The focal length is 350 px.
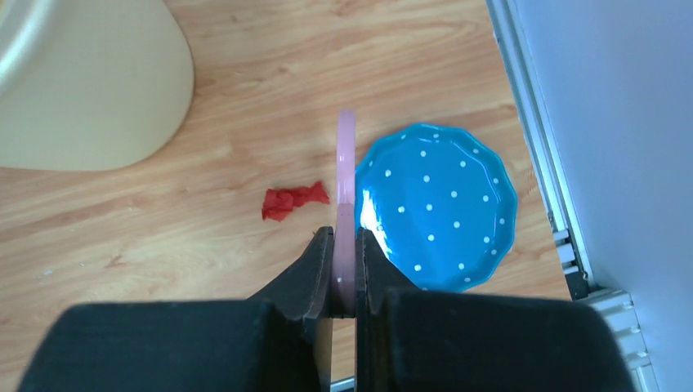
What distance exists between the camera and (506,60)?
1.445 ft

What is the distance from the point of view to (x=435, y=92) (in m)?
0.419

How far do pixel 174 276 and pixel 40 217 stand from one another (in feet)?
0.542

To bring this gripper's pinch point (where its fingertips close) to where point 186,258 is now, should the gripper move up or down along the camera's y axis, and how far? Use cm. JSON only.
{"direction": "down", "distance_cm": 5.6}

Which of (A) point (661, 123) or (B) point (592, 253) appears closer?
(A) point (661, 123)

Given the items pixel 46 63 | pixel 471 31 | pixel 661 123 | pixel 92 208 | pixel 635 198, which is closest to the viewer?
pixel 46 63

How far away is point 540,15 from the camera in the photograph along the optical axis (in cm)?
42.5

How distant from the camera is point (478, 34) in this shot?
1.390ft

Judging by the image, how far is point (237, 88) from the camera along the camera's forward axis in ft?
1.339

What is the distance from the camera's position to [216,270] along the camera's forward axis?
0.401 meters

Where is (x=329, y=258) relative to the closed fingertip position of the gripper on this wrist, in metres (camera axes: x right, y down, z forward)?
(0.002, 0.001, -0.043)

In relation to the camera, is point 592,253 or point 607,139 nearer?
point 607,139

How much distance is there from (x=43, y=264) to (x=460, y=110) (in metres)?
0.512

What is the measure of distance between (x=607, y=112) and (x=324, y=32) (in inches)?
12.82

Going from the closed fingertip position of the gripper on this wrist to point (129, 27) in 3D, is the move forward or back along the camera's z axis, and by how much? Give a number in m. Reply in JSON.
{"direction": "forward", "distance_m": 0.097}

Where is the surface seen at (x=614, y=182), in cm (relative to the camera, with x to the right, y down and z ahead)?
(30.6, -1.3, 39.0)

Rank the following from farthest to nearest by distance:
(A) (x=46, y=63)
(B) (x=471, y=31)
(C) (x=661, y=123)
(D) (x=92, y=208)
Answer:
(B) (x=471, y=31)
(D) (x=92, y=208)
(C) (x=661, y=123)
(A) (x=46, y=63)

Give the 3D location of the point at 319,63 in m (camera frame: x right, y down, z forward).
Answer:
(-0.028, -0.154, 0.413)

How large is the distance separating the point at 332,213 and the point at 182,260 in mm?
179

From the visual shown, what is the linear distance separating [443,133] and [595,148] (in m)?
0.181

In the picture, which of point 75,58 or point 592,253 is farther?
point 592,253

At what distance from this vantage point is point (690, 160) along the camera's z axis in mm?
304

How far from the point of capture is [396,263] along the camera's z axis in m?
0.400

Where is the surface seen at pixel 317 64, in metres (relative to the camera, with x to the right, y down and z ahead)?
(-0.030, -0.153, 0.413)

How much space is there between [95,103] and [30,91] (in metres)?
0.052

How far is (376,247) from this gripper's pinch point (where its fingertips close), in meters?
0.039

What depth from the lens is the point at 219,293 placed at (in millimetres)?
402
